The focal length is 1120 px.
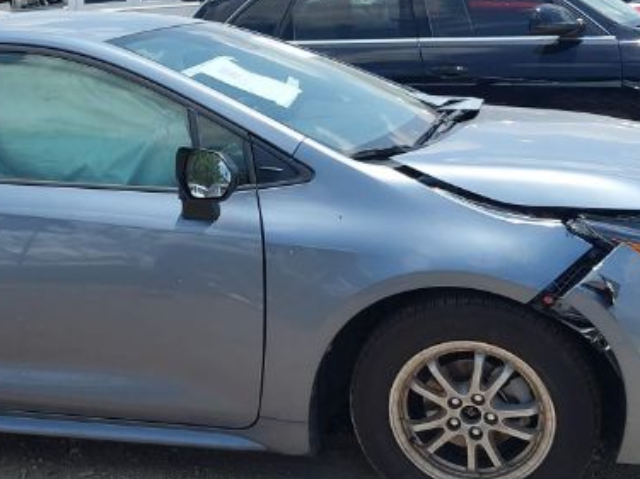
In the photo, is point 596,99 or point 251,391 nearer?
point 251,391

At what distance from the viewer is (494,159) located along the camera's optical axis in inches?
148

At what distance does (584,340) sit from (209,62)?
1646mm

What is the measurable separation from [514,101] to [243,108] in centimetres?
380

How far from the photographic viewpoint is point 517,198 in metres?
3.52

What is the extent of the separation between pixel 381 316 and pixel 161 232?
75 cm

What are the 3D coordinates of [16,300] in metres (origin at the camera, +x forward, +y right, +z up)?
(3.73, -1.04, -0.21)

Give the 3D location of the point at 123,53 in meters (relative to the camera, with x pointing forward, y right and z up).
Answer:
(3.84, -0.68, 0.65)

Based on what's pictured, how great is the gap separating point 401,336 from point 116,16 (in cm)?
183

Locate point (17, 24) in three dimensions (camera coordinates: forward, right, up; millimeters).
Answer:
(4079, -1131, 809)

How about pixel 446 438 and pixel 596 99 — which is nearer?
pixel 446 438

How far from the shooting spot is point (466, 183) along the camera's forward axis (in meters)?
3.58

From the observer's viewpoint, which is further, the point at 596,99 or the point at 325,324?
the point at 596,99

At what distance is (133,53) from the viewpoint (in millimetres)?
3871

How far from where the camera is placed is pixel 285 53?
4.61 meters

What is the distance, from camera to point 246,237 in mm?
3537

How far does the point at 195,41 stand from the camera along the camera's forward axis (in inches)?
168

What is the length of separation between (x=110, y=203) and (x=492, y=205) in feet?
4.04

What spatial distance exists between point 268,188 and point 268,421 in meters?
0.76

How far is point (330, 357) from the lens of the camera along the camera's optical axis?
3622 mm

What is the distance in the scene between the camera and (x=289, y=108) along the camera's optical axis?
3.93m
